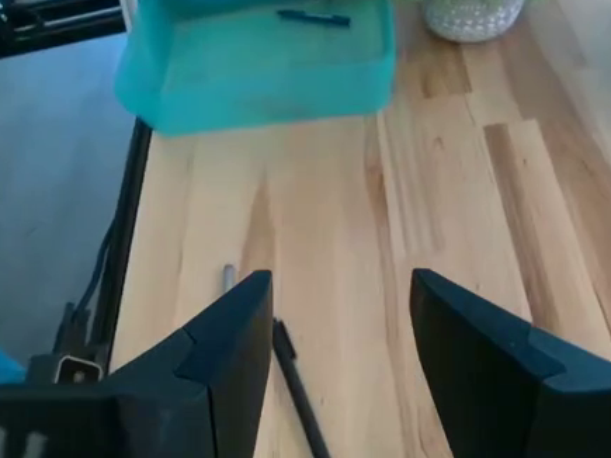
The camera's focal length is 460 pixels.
What direction, left or right, puts the gripper in line with the slim dark stick at <284, 350>?
left
How far up or down in the gripper frame must the TCP shift to be aligned with the slim dark stick at <284, 350>? Use millimetres.
down: 153 mm
